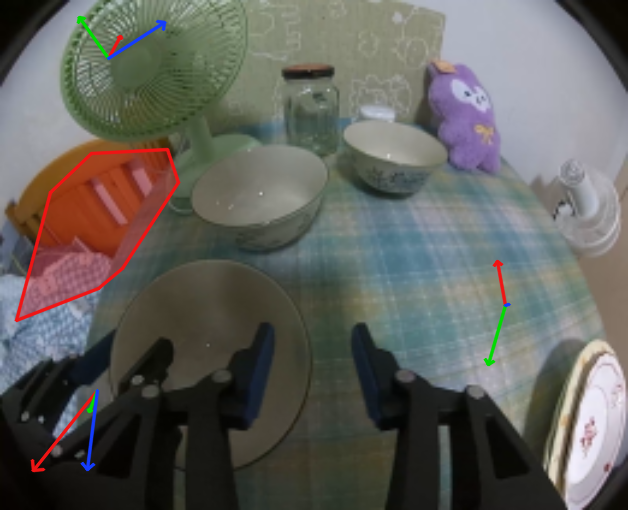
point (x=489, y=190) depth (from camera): 295 millimetres.
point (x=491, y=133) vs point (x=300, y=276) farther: Point (x=491, y=133).
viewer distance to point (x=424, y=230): 248 millimetres.
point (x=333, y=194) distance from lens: 285 millimetres.
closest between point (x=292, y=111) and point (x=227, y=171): Point (x=227, y=171).
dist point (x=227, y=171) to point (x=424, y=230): 222 millimetres.
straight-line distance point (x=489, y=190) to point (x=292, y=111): 321 millimetres.
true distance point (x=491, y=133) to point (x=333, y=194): 305 millimetres.
